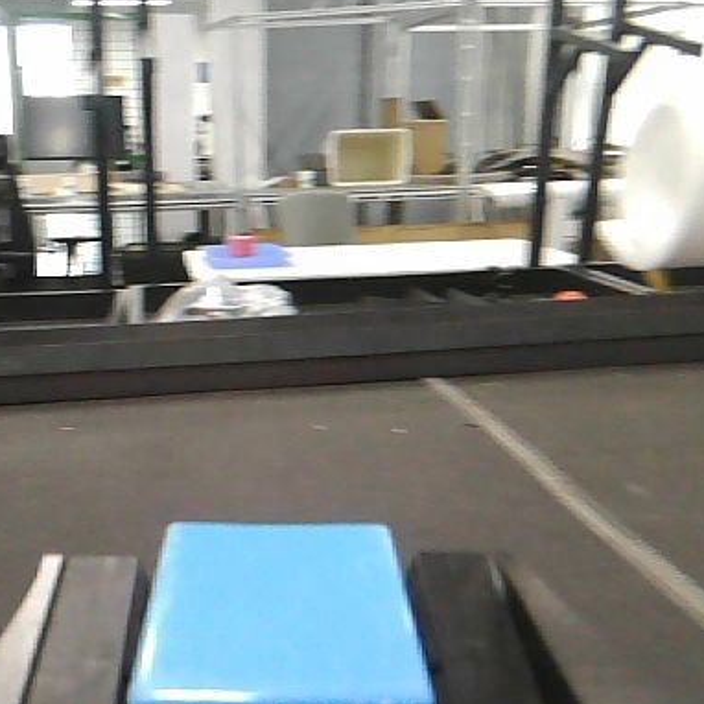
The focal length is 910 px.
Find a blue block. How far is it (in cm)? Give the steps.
Location: (282, 703)
Endpoints: (131, 684), (430, 684)
Size in the image = 430 − 131 = 299 px
Physical size ≈ 2.8 cm
Depth = focal length × physical size / size in the image = 910 × 2.8 / 299 = 8.5 cm
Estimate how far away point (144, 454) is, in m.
0.969
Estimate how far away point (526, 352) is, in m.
1.219
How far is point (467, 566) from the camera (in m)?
0.106
